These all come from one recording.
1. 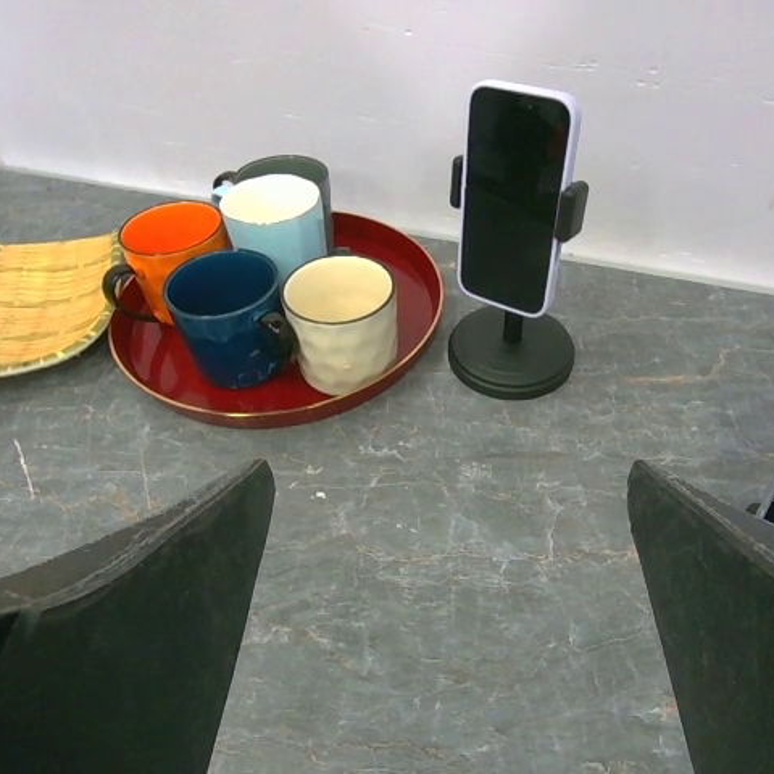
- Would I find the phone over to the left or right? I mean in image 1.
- Right.
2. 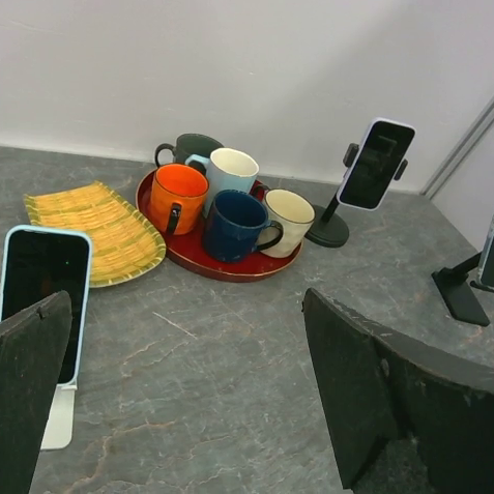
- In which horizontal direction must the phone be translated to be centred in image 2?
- Left.
